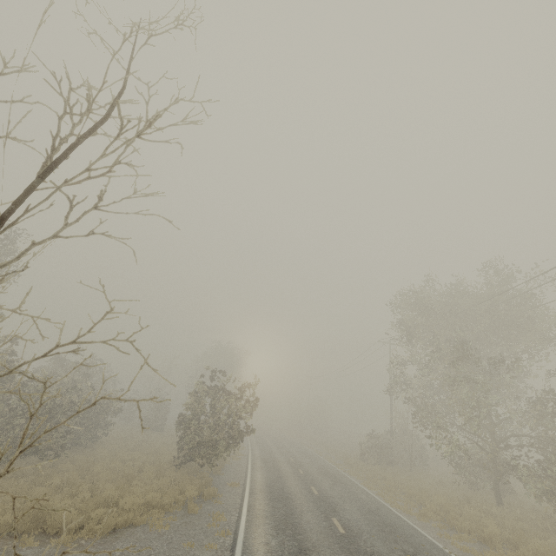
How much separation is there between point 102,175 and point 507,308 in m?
25.4

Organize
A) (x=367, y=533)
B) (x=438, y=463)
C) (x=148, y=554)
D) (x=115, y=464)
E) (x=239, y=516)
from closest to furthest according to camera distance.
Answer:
1. (x=148, y=554)
2. (x=367, y=533)
3. (x=239, y=516)
4. (x=115, y=464)
5. (x=438, y=463)

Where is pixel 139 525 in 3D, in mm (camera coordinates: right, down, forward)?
(-4825, 8606, 9680)

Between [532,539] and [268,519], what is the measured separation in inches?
434

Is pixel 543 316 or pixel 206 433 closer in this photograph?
pixel 206 433

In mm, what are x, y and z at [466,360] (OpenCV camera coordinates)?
(10497, 4630, 15516)

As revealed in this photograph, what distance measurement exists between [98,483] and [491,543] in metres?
17.0

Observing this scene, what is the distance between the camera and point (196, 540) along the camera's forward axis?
29.4 ft

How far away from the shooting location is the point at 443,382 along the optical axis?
17109mm

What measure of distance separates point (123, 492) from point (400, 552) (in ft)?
34.3

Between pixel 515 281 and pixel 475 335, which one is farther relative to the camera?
pixel 475 335

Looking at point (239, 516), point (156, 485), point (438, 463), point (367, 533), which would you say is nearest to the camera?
point (367, 533)

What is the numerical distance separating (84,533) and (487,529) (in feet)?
49.3

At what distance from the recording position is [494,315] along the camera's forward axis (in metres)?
17.0

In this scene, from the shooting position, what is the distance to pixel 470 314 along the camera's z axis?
18.2 m

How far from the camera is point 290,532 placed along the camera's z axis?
970cm

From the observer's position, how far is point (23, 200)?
299 cm

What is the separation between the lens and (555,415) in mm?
14945

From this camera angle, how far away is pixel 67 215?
143 inches

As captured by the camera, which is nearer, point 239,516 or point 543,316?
point 239,516
